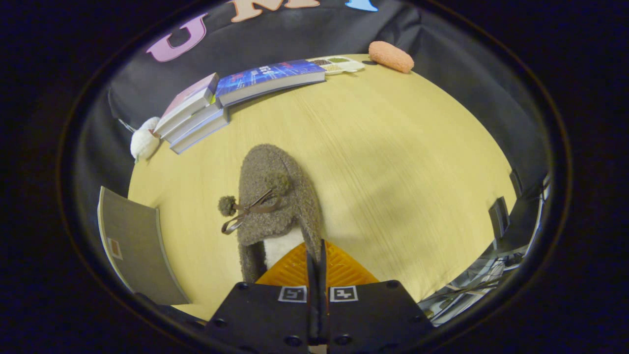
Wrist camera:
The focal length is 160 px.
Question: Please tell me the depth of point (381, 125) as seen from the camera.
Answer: 254 mm

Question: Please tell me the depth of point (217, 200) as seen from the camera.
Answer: 223 mm

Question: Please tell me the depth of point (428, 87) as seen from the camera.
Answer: 317 mm

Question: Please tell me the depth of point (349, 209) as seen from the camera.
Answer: 199 mm

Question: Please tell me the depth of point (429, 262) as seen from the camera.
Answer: 153 mm

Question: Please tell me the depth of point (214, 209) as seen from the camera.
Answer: 217 mm

